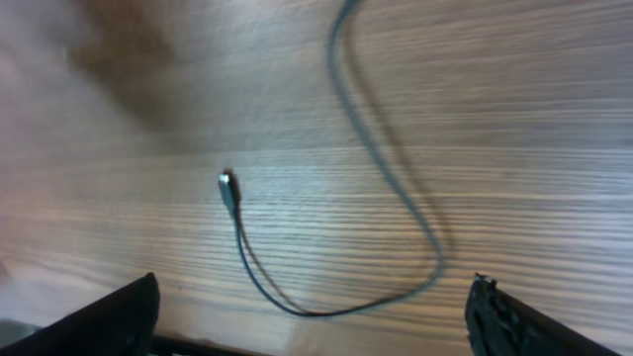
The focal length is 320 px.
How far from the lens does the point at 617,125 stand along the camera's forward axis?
15.0 centimetres

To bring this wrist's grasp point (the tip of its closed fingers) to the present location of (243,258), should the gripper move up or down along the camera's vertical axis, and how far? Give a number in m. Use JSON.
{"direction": "down", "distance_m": 0.039}

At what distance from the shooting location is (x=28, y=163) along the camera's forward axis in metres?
0.326

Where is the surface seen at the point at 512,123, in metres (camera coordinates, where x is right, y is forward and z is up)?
(0.103, 0.164, 0.028)

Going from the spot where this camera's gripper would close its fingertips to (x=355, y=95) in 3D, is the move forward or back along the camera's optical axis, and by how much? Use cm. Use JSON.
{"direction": "forward", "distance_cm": 8.8}

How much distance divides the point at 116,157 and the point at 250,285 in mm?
167

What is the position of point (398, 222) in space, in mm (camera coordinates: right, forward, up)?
(58, 218, -31)

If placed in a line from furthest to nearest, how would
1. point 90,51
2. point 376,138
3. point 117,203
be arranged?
1. point 117,203
2. point 90,51
3. point 376,138

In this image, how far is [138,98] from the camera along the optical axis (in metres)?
0.235

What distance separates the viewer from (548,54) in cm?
14.5

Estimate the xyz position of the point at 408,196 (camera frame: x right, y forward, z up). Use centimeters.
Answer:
(6.1, 20.5, -1.2)

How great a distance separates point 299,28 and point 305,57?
0.016 metres

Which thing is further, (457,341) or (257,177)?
(457,341)

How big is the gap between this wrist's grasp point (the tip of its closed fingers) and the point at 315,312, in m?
0.224

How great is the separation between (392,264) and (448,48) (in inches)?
6.00

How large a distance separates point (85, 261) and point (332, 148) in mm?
373

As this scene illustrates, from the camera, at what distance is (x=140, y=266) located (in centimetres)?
35.8

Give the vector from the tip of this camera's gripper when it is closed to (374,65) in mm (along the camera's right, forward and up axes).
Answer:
(33, 77, 94)

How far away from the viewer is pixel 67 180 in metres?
0.319

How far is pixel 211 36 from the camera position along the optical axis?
193 mm

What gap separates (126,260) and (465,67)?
38.3cm

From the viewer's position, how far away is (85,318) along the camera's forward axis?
66mm

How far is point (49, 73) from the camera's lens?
0.252 m

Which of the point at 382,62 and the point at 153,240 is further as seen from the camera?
the point at 153,240

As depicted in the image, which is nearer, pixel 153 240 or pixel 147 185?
pixel 147 185

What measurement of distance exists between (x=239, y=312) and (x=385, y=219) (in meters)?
0.211

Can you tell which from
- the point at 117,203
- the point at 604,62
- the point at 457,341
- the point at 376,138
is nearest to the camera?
the point at 604,62
